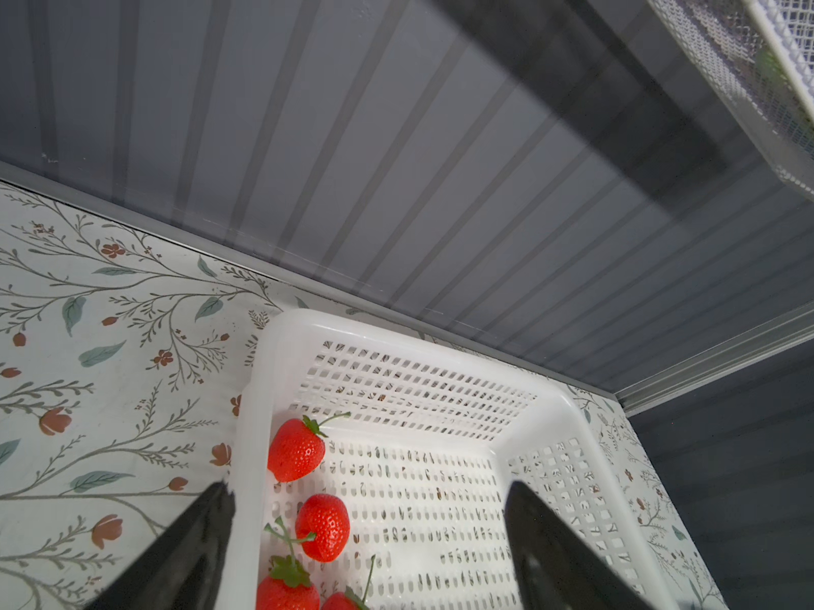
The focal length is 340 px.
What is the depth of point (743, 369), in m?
0.593
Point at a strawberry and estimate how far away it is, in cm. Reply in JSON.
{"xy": [296, 452], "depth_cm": 25.4}
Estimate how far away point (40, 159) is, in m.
0.323
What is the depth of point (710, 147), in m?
0.344
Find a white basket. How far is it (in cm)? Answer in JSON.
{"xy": [459, 424], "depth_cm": 34.9}
